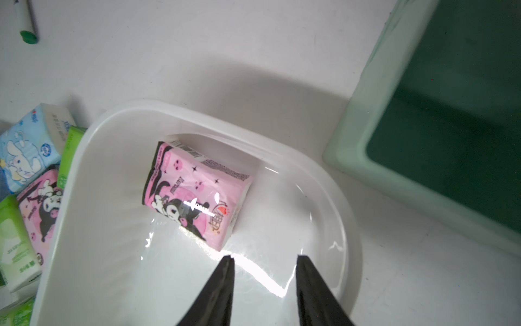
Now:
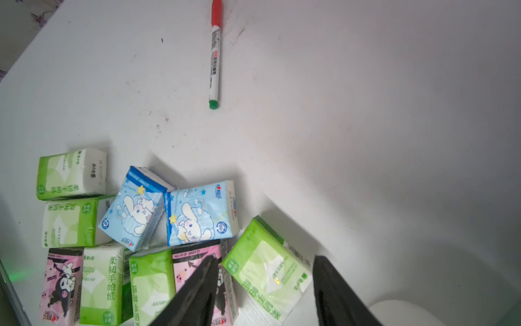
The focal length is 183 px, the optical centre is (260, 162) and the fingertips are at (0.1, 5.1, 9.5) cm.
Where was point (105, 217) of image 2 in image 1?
out of view
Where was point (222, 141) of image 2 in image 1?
[49, 73]
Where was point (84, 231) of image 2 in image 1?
out of view
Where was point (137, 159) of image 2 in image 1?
out of view
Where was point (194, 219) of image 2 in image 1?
[20, 153]
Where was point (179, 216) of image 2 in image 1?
[7, 157]
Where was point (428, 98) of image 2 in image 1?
out of view
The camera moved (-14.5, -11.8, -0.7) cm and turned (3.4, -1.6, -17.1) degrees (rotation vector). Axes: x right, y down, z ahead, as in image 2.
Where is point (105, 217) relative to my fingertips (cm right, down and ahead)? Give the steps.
Match in image 1: out of view, so can't triangulate
Estimated depth ≈ 20.9 cm
Right of the camera ≈ -17.8 cm
Down from the camera ≈ 5.9 cm
Offset = (right, down, depth) − fingertips = (-17.8, 5.9, 20.9) − (0.1, 5.1, 9.5) = (-17.9, 0.8, 11.4) cm
Is that point where the fingertips would close? no
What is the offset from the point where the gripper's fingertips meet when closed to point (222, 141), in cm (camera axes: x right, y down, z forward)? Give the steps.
Match in image 1: (49, 73)
Lens distortion: small
Without the rotation = (49, 73) rotated by (-3.4, 1.6, 17.1) degrees = (99, 35)
Parallax in x = 99 − 222 = -123 px
Pixels from centre = 99 − 260 = -161 px
Depth = (focal length × move right − pixels from centre × move ahead) ÷ parallax = (183 × (-14.5) − (-161) × (-0.7)) ÷ (-123) = (-2653.5 − 112.7) ÷ (-123) = -2766.2 ÷ (-123) = 22.5 cm
Right of the camera ≈ -4.6 cm
Down from the camera ≈ -2.4 cm
Offset = (right, down, depth) − fingertips = (-4.6, -2.4, 22.5) − (0.1, 5.1, 9.5) = (-4.7, -7.5, 13.0) cm
Is that point where the fingertips would close? no
